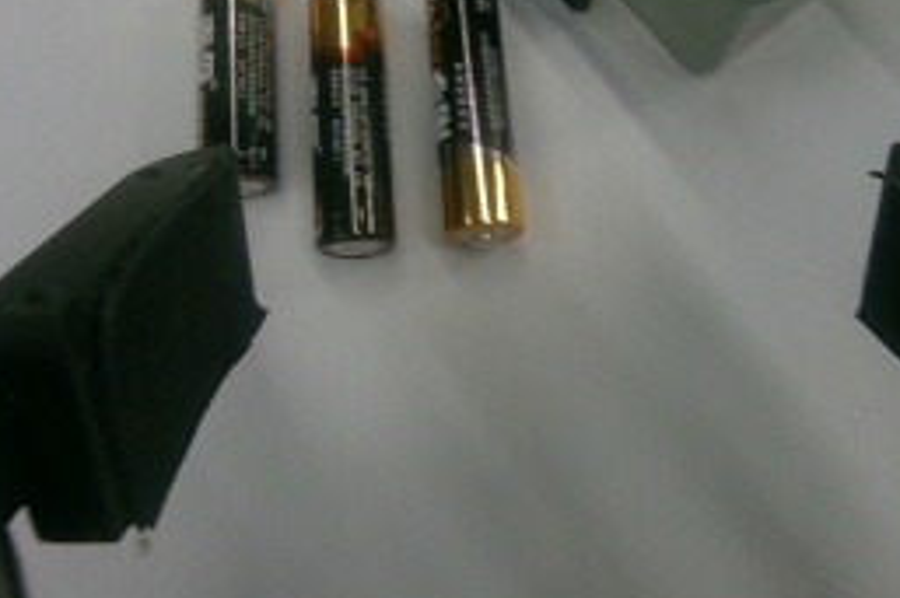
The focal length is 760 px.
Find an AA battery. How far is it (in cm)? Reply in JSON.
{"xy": [474, 138], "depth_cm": 13.3}
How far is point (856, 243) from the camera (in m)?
0.14
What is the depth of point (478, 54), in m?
0.14
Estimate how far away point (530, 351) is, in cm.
13.1
